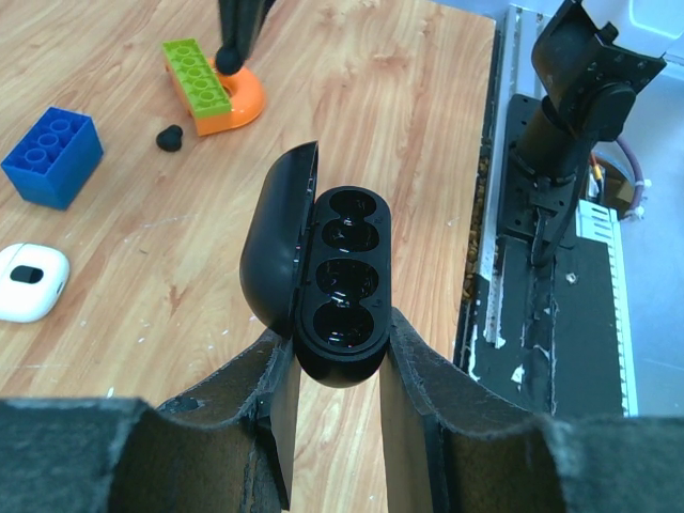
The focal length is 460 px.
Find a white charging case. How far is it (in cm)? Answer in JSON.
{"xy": [26, 277], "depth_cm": 29.1}
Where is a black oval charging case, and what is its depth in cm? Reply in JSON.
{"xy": [314, 255], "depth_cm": 12.3}
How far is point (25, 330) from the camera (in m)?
0.296
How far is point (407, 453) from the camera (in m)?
0.079
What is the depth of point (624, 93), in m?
0.335
